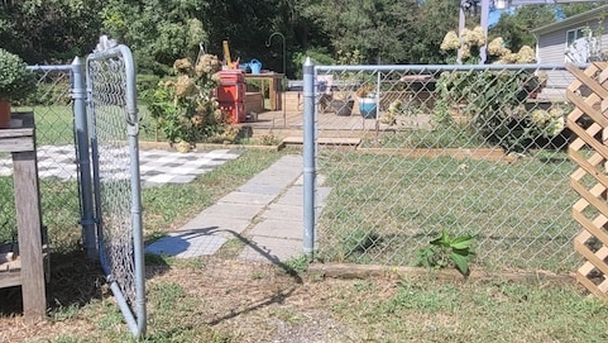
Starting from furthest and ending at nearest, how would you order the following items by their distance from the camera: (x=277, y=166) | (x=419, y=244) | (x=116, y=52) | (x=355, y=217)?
(x=277, y=166) > (x=355, y=217) > (x=419, y=244) > (x=116, y=52)

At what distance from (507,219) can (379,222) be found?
38.7 inches

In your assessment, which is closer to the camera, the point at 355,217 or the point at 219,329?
the point at 219,329

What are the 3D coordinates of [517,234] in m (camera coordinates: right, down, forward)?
(1.55, 0.46, 4.01)

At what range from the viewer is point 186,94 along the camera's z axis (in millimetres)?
7911

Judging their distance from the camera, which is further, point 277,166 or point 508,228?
point 277,166

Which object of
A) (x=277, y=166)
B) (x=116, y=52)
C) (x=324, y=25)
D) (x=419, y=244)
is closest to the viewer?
(x=116, y=52)

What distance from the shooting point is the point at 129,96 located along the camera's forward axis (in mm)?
2051

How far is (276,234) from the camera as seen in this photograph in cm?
398

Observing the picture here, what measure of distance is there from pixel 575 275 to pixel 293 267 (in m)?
1.56

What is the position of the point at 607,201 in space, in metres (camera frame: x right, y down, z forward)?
(1.54, 0.15, 2.83)

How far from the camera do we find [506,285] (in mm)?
3022

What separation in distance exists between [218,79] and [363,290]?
6181 millimetres

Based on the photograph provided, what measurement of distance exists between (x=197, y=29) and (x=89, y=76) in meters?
17.4

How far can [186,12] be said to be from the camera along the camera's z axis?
20.8 metres

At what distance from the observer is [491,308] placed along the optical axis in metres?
2.78

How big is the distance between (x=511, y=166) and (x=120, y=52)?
5557mm

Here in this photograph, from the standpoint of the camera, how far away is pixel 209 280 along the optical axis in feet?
10.1

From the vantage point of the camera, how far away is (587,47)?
12.0 m

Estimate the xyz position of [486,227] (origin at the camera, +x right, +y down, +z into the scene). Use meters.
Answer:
(1.38, 0.42, 4.17)

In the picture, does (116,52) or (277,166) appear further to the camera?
(277,166)

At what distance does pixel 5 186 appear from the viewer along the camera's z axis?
495 centimetres

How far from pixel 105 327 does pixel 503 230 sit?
2.92 metres
